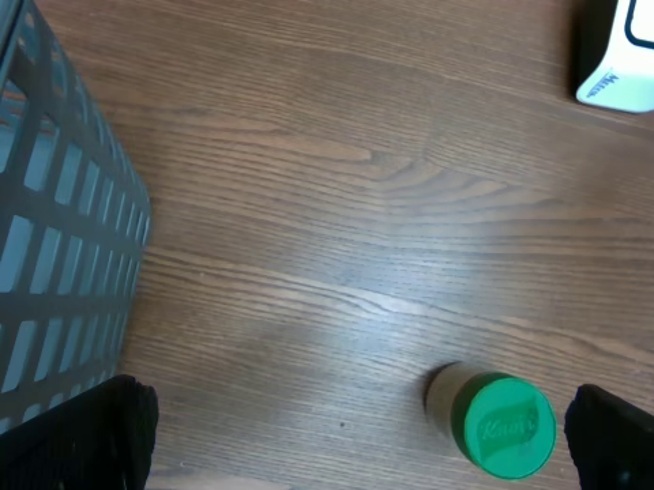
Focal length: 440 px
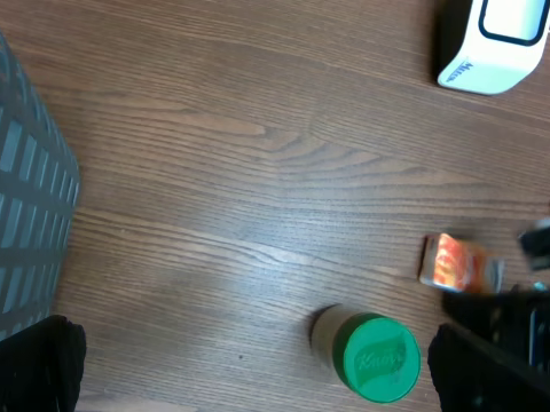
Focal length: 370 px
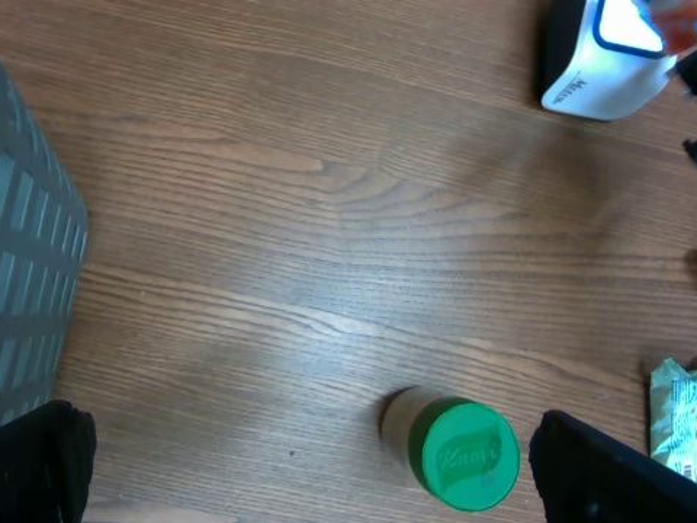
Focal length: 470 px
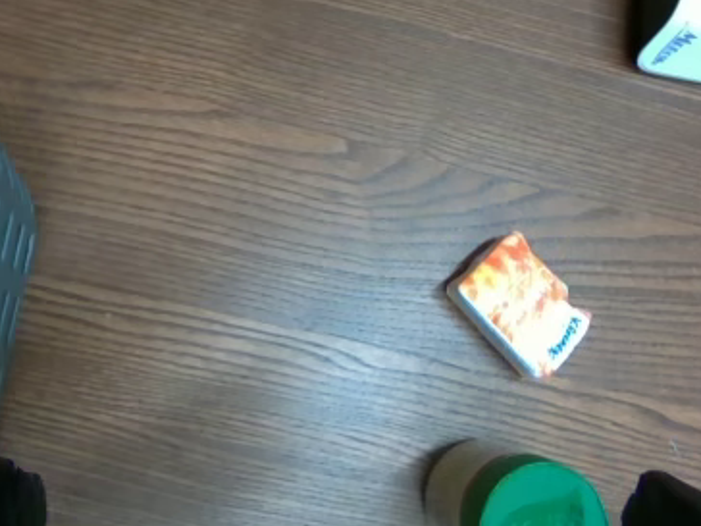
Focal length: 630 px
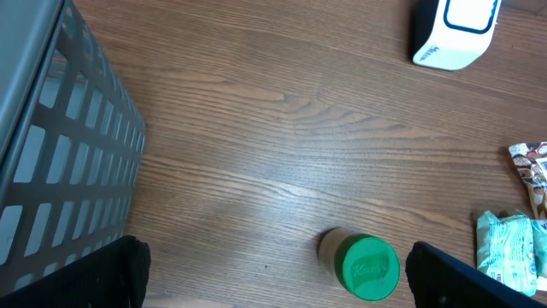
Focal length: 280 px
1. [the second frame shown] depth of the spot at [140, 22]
roughly 38.4 centimetres
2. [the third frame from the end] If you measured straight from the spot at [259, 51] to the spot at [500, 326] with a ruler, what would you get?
roughly 30.9 centimetres
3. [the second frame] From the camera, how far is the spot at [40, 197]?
roughly 22.3 centimetres
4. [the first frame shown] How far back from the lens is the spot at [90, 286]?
roughly 23.2 centimetres
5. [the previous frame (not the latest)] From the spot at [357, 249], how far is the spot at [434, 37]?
roughly 15.4 centimetres
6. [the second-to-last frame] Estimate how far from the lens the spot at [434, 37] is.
roughly 41.9 centimetres
